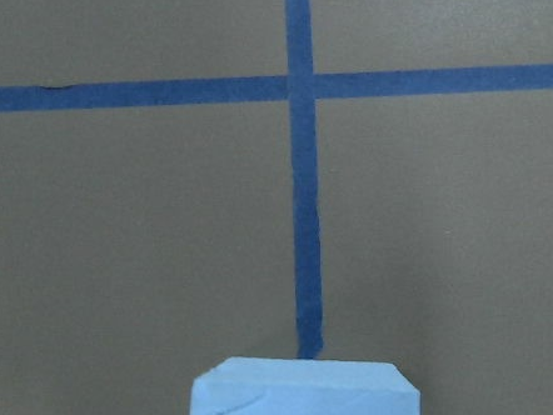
Prompt: In this picture, how far from the camera is point column 249, row 89? Measure in millimeters. No need to be exact. Number only.
Response: 227

Prompt: Estimate how far from the lens point column 283, row 285 is. Measure in millimeters. No need to be exact. Number only.
Response: 216

Prompt: Tell me the distance from the viewpoint to point column 79, row 6. Measure in millimeters. No need to be exact. Number only.
Response: 236

Prompt: camera to point column 534, row 371 distance pls
Measure in millimeters. No need to be exact. Number only.
Response: 205

Prompt: What is the depth value of point column 483, row 351? Measure in millimeters. No need to be exact. Number only.
Response: 207

